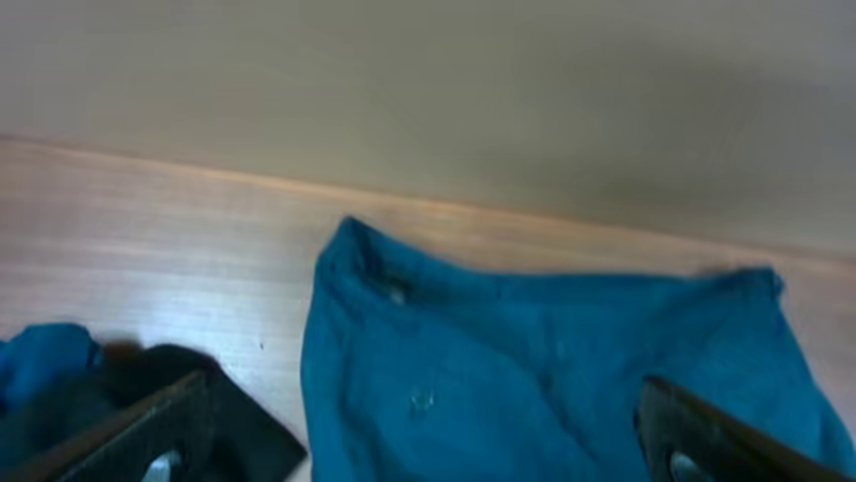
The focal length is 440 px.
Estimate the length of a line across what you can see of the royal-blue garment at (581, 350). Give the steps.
True size ≈ 41.9 cm
Endpoints: (304, 350), (799, 350)
Apparent size = 799 - 304 = 495 px
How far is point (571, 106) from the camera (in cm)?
27.6
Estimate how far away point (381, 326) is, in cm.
34.1
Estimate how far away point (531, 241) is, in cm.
40.9
